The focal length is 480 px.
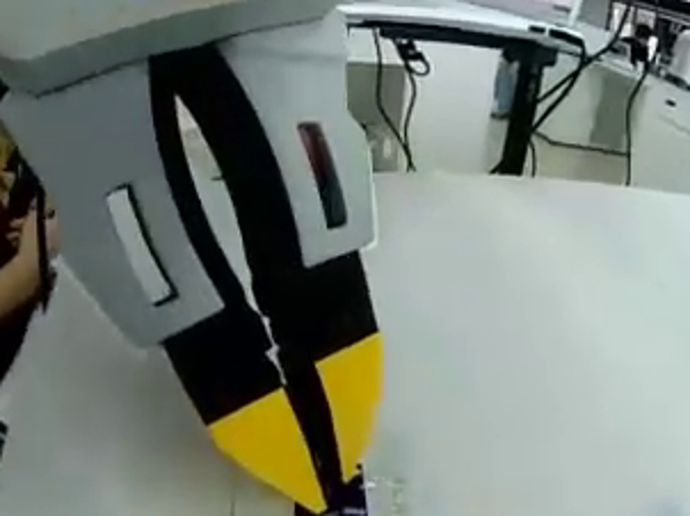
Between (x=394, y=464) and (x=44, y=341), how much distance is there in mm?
152

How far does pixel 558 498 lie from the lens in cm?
13.3

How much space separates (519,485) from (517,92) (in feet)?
1.922

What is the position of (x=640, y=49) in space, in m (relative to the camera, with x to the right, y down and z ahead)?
(2.637, -1.956, 3.440)

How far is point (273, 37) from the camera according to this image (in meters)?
0.103

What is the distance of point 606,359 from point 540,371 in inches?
1.61

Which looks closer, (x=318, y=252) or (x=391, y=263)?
(x=318, y=252)

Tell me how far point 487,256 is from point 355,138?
166 mm

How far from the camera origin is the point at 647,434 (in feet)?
0.522

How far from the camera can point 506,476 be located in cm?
14.1

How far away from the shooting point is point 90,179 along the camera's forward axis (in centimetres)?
8.6

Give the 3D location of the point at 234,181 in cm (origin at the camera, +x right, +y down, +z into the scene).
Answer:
(-2.6, -1.9, 11.4)

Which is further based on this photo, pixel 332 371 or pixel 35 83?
pixel 332 371

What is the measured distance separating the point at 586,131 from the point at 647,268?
131.55 inches

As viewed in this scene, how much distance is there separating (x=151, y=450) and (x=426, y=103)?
1742 millimetres

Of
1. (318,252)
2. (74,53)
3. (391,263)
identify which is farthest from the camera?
(391,263)

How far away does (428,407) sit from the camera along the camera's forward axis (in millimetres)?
166

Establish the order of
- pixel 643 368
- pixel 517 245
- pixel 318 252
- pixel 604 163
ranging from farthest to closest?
pixel 604 163 > pixel 517 245 > pixel 643 368 > pixel 318 252

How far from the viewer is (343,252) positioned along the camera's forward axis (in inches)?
4.67

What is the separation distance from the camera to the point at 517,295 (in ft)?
0.768

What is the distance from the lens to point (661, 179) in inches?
88.27

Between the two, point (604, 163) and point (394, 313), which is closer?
point (394, 313)

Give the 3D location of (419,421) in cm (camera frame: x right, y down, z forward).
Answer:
(2.6, 5.6, 16.0)
